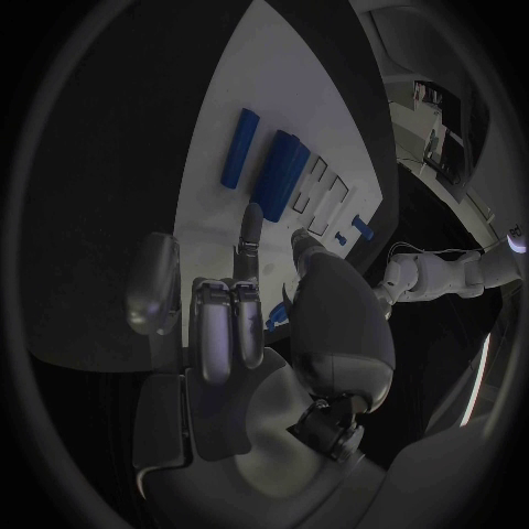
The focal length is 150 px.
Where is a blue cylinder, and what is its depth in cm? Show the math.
Location: (247, 126)
Edge pixels: (226, 187), (251, 111)
Size in pixels = sqrt((251 - 226)^2 + (187 - 111)^2) = 80 px
True size ≈ 5.1 cm
Depth = focal length * true size / size in pixels = 150 * 5.1 / 80 = 9.6 cm
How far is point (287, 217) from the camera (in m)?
0.180
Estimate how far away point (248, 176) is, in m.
0.130
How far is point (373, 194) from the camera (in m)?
0.243
